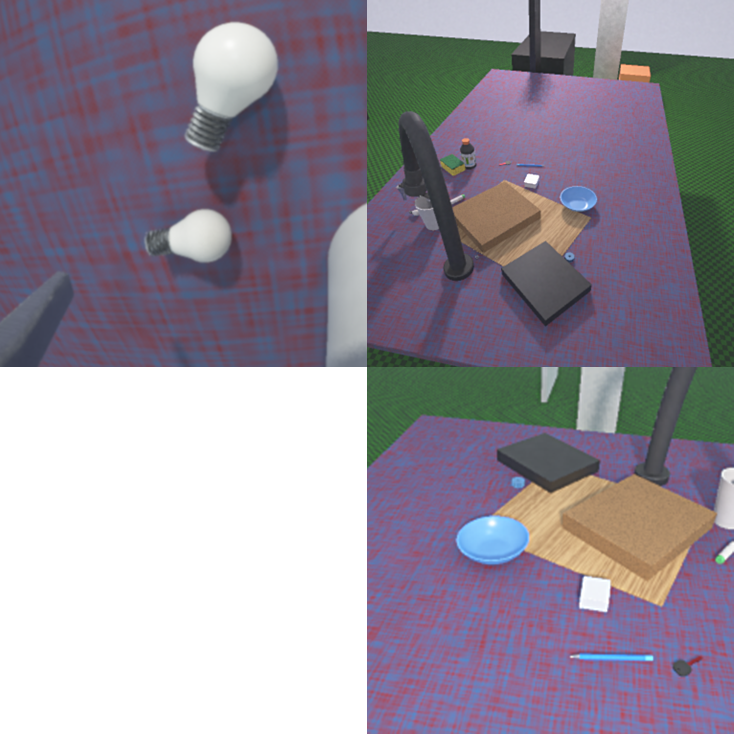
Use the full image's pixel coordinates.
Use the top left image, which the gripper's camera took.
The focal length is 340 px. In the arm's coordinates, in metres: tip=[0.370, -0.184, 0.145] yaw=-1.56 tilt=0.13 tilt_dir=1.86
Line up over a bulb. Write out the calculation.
Bulb: pixel (193, 237)
Going straight down, the gripper lands at: (239, 215)
Error right in the picture ≈ -0.016 m
Error up in the picture ≈ 0.000 m
Picture right, in the arm's axes = (cos(yaw), sin(yaw)) = (cos(-1.56), sin(-1.56)) = (0.011, -1.000)
Picture up, in the arm's axes = (-sin(yaw), cos(yaw)) = (1.000, 0.011)
Move = error right × picture right + error up × picture up = -0.016 × (0.011, -1.000) + 0.000 × (1.000, 0.011) = (0.000, 0.016) m
New position = tip + move = (0.370, -0.184) + (0.000, 0.016) = (0.370, -0.168) m
Distance to move = √(0.000² + 0.016²) = 0.016 m
Lined up to begin with (within 0.02 m)? 0.016 < 0.02, so yes
